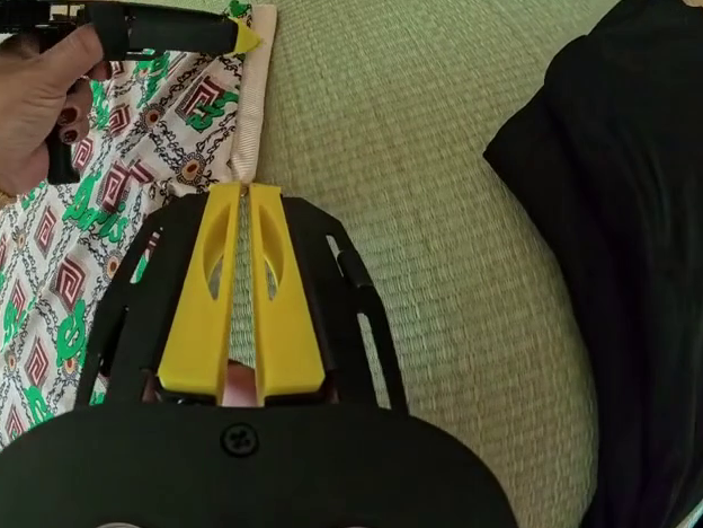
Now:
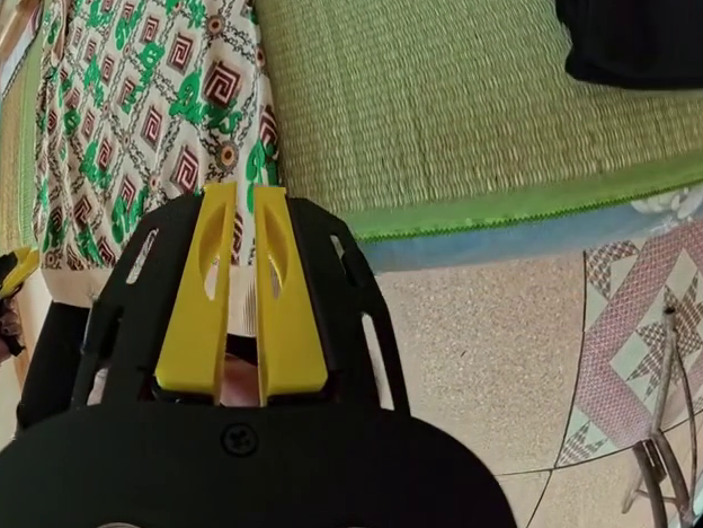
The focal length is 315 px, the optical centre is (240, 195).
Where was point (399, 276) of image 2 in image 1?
hidden
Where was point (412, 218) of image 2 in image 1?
hidden
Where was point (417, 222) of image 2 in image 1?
hidden
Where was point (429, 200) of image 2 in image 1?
hidden
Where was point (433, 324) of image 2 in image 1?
hidden
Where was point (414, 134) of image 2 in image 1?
hidden
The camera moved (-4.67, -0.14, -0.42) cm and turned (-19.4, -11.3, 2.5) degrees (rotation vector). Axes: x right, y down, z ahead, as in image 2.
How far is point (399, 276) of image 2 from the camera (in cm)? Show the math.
In image 1: hidden, so can't triangulate
Estimated depth ≈ 65.8 cm
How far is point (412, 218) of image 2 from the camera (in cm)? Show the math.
In image 1: hidden, so can't triangulate
Estimated depth ≈ 17.7 cm
